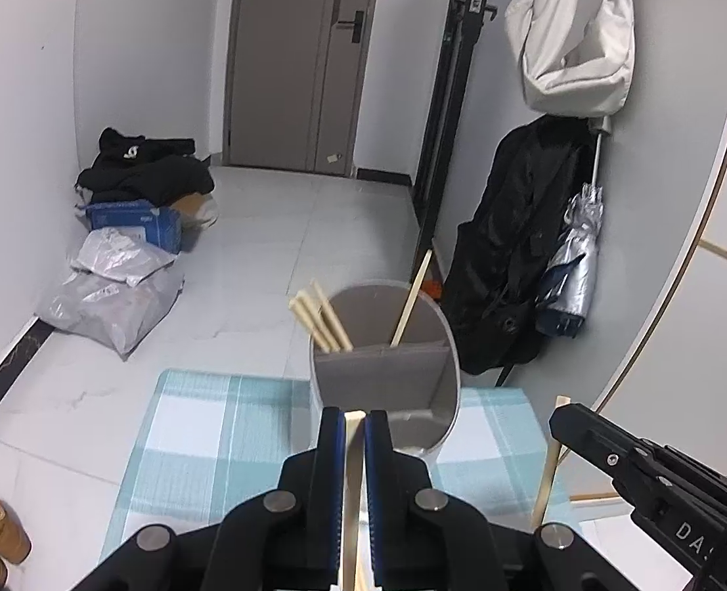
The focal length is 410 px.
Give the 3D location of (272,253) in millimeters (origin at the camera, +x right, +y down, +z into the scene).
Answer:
(-366, -173, 1598)

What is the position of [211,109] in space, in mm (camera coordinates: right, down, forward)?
(-960, -1216, 2284)

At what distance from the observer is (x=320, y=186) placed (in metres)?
2.378

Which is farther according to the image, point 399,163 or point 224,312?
point 399,163

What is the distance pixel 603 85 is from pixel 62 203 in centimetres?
139.0

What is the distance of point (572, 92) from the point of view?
438 mm

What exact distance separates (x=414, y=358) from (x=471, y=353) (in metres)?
0.411

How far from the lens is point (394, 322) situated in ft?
1.068

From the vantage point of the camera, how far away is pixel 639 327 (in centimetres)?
43.2

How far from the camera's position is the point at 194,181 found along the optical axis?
4.535 feet

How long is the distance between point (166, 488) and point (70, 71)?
1.277 meters

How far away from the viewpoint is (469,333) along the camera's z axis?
0.668 meters

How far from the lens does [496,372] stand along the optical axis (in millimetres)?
841

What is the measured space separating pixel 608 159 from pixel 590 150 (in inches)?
1.31

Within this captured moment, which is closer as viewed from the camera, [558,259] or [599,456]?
[599,456]

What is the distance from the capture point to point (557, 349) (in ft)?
2.074

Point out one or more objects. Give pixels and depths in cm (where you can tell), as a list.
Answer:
- single chopstick [351, 506]
- checked cloth [192, 439]: 36.0 cm
- divided holder [383, 381]: 30.8 cm

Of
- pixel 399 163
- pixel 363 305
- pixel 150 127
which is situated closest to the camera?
pixel 363 305
